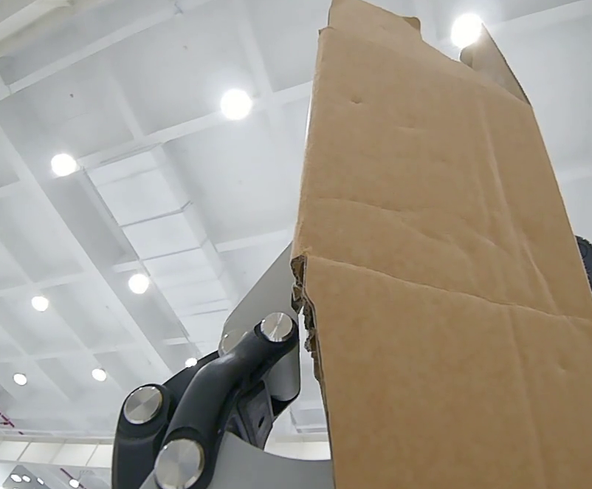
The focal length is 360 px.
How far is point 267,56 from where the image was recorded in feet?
9.308

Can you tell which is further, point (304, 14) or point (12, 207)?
point (12, 207)

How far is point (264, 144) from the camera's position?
3.382 meters

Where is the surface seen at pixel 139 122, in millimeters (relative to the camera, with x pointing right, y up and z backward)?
(-1551, 1157, -3482)

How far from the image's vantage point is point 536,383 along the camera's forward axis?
6.5cm

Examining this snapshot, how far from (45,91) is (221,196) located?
6.269 feet

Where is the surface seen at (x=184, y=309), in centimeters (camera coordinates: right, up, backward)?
(-148.1, -86.7, -475.4)

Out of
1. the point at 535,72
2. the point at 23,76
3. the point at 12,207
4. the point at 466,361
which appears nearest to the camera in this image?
the point at 466,361

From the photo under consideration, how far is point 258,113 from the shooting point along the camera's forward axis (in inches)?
126.86

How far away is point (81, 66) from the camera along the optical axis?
3.261m

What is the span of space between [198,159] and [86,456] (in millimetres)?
5129

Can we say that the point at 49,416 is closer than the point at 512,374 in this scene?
No

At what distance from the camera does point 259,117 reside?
3.244 metres

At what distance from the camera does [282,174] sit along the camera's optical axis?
11.553 ft

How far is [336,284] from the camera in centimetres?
6.6

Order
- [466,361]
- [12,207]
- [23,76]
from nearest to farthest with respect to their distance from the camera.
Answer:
[466,361], [23,76], [12,207]

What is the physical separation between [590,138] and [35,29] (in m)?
4.754

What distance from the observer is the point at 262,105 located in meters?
3.156

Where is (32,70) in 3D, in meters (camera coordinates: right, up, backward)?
(-2.523, 1.638, -3.372)

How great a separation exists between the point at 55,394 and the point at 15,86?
468.4cm

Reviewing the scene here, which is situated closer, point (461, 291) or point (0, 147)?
point (461, 291)

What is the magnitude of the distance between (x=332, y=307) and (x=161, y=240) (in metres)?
4.436

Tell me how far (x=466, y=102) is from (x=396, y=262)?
6.1 centimetres
